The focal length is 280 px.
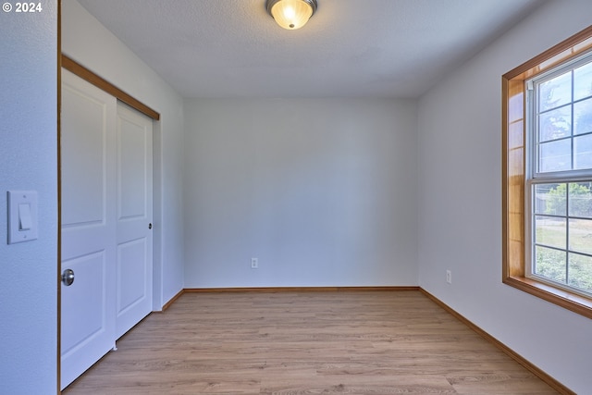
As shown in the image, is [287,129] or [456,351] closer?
[456,351]

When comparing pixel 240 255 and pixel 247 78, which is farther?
pixel 240 255

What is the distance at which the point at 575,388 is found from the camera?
5.20 ft

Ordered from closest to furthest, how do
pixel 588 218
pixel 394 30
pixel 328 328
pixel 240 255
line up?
pixel 588 218, pixel 394 30, pixel 328 328, pixel 240 255

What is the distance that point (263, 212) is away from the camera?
345 centimetres

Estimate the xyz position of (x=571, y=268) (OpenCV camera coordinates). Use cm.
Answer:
(172, 45, 176)

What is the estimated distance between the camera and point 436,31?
2062 mm

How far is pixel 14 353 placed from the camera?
2.18 feet

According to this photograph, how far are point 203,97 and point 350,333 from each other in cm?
304

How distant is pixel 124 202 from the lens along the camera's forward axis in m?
2.36

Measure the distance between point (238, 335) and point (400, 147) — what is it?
9.05 ft

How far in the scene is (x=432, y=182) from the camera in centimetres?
317

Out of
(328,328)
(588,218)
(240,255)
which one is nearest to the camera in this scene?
(588,218)

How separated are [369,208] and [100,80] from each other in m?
2.90

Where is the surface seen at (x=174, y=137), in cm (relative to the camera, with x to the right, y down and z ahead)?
(-138, -68, 318)

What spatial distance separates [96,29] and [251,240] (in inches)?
95.0

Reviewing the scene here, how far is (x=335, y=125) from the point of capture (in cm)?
347

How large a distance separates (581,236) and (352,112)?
7.92ft

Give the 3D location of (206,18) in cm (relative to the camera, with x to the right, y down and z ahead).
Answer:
(-60, -121, 189)

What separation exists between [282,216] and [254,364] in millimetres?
1772

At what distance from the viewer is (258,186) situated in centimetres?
344

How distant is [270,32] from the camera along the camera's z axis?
2.07 meters

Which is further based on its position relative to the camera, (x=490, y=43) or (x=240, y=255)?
(x=240, y=255)
